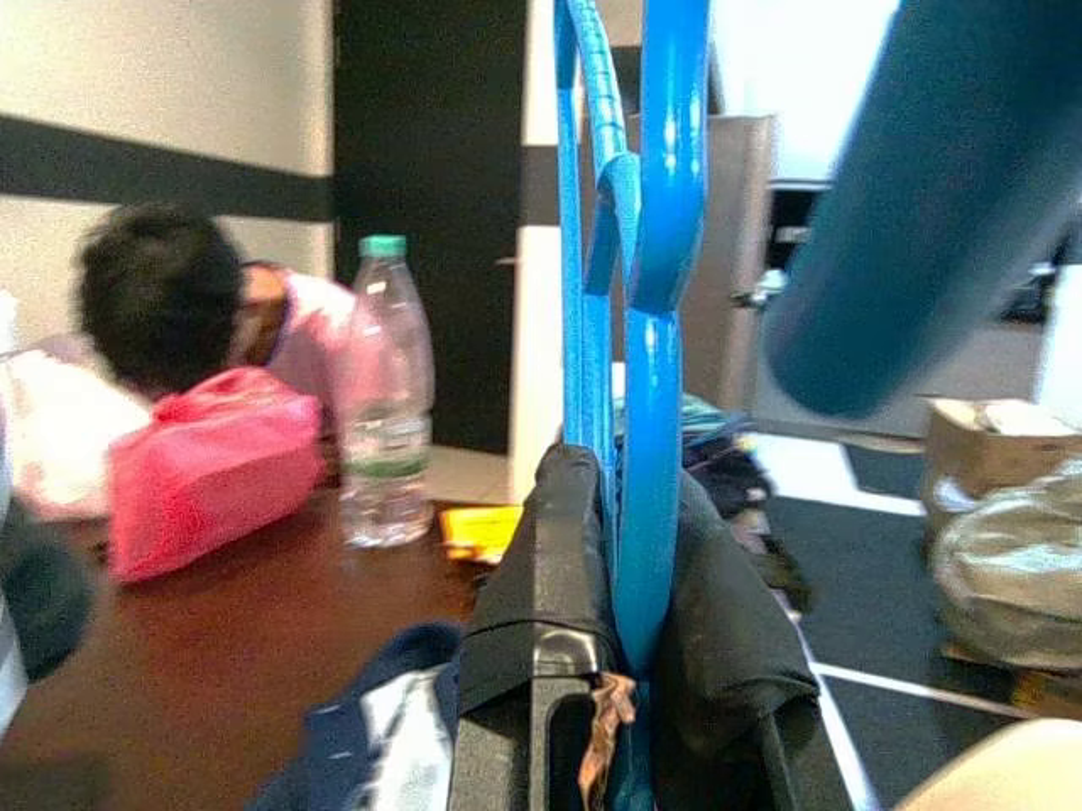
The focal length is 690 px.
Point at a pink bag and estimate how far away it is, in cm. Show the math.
Position in the image: (224, 463)
Edges: (114, 511), (319, 410)
Size in the image = sqrt((319 - 114)^2 + (511 - 410)^2) = 229 px
True size ≈ 19.3 cm
Distance from the camera = focal length * true size / size in the image = 690 * 19.3 / 229 = 58.2 cm
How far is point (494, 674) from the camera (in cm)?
6.2
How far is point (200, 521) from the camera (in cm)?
54.7
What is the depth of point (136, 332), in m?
0.768
